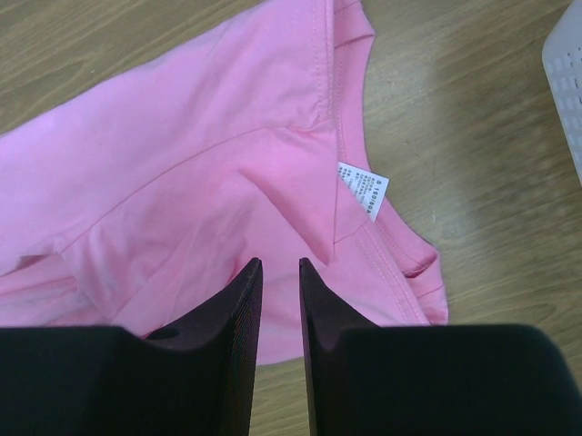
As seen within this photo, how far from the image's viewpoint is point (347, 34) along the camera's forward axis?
0.704 ft

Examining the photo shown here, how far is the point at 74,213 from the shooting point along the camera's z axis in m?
0.254

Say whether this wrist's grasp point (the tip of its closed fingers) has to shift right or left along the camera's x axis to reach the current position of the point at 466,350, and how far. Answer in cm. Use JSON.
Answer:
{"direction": "right", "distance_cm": 2.2}

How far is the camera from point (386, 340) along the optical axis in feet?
0.109

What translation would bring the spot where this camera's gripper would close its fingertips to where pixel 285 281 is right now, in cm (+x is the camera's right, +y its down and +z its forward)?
(0.1, 2.3, 10.2)

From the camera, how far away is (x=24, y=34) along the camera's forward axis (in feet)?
0.808

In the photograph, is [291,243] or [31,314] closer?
[291,243]

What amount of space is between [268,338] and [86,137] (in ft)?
0.617

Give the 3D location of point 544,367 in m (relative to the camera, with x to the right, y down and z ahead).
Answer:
(0.022, 0.013, 0.031)

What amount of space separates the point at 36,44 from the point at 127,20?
7.0 centimetres

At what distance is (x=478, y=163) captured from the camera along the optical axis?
0.738 feet

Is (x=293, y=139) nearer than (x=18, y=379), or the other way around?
(x=18, y=379)

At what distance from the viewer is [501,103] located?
0.216 metres

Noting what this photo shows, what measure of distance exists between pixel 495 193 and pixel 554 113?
0.057m

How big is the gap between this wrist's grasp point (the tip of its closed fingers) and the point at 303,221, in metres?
0.095

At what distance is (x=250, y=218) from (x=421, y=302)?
12.7 cm

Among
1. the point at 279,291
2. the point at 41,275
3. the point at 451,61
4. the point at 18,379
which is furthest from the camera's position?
the point at 41,275

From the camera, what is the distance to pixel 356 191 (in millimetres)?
233

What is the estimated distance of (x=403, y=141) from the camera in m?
0.228

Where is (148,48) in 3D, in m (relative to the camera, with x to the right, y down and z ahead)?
(-0.097, -0.115, 0.237)

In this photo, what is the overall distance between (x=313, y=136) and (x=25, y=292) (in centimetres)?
25.7

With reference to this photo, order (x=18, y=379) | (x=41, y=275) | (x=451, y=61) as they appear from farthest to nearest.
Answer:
(x=41, y=275), (x=451, y=61), (x=18, y=379)

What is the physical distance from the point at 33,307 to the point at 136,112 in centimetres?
18.4

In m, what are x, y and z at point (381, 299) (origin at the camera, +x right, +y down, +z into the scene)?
(0.057, 0.052, 0.232)

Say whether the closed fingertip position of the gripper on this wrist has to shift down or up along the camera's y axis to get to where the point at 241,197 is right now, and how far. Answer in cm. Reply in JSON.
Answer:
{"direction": "up", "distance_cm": 3.5}

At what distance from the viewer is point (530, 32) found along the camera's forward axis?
0.207m

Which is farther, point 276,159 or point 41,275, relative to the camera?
point 41,275
